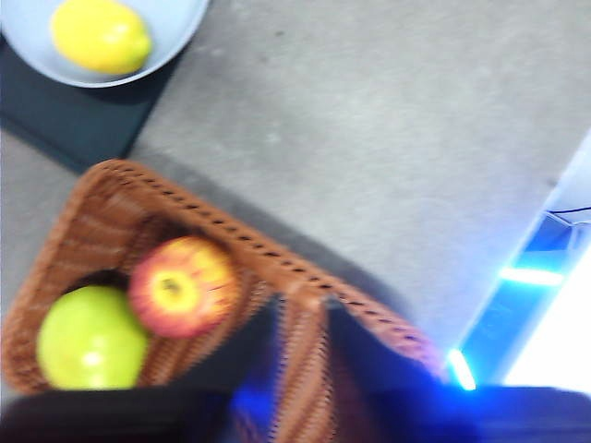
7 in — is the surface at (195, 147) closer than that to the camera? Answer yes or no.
No
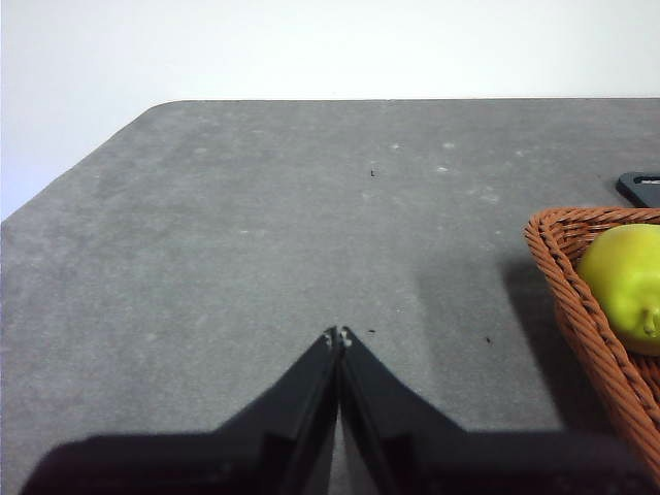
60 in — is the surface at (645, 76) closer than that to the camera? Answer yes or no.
Yes
